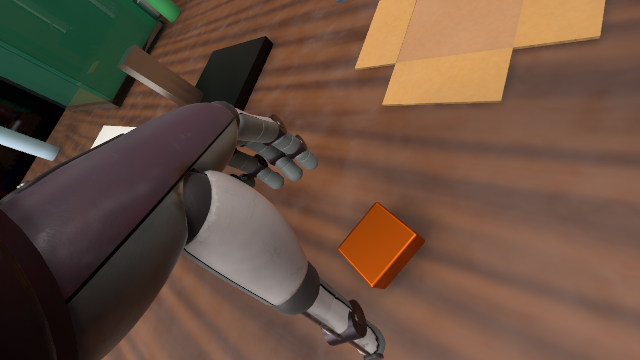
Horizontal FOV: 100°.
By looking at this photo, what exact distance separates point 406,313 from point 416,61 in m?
0.272

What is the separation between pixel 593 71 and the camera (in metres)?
0.223

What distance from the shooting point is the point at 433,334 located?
21.6cm

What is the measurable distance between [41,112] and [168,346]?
2514mm

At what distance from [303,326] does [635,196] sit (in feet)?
0.935

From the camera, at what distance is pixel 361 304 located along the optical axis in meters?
0.255

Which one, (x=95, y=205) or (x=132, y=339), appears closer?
(x=95, y=205)

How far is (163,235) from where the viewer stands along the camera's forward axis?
65mm

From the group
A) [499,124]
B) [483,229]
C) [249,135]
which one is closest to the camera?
[249,135]

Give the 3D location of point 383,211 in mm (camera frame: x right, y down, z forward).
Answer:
(57, 28, 245)

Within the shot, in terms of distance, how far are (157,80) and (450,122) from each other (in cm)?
50.2

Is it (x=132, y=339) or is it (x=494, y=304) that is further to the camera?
(x=132, y=339)

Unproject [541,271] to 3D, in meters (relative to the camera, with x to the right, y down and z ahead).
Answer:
(0.159, 0.066, 0.195)

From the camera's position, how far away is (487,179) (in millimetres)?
236

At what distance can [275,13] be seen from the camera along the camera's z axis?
1.895ft

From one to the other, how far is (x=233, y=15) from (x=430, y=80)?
62.1cm

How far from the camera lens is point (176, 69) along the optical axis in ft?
2.598

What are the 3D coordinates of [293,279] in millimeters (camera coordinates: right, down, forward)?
(-10, 36, 98)

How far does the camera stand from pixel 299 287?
0.102 metres

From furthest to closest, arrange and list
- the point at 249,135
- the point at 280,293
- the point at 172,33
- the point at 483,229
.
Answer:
the point at 172,33, the point at 483,229, the point at 249,135, the point at 280,293

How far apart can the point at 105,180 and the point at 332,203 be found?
263 mm

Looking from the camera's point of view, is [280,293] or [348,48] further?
[348,48]

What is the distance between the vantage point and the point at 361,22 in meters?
0.410
